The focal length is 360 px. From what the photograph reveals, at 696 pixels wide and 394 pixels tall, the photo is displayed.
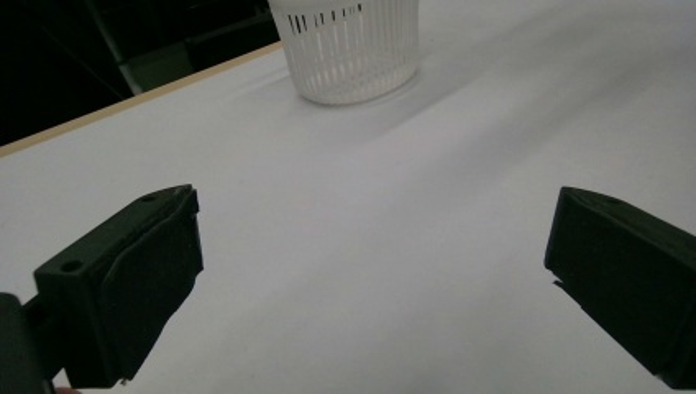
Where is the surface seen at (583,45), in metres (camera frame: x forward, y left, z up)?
(0.361, -0.240, 0.155)

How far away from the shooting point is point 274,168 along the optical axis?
0.867 ft

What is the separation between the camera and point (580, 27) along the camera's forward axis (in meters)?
0.397

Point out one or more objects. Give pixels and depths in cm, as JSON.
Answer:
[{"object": "white slotted plastic basket", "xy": [348, 50], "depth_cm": 29.0}]

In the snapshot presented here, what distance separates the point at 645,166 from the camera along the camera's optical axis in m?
0.214

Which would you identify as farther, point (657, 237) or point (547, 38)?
point (547, 38)

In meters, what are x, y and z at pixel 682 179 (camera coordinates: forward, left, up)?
(0.202, -0.191, 0.010)

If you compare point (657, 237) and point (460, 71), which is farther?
point (460, 71)

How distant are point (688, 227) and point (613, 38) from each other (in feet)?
0.911

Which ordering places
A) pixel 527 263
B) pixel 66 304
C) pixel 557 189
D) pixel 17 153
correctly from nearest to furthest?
pixel 66 304 → pixel 527 263 → pixel 557 189 → pixel 17 153

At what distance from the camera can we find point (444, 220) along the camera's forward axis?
20.2 cm

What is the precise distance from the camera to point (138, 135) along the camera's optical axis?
335 millimetres

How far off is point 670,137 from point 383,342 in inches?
9.25

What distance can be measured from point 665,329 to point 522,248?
0.119 meters

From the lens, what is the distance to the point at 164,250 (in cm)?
7.6

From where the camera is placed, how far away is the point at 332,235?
205mm

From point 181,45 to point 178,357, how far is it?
1607 millimetres

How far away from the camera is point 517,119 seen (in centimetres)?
27.2
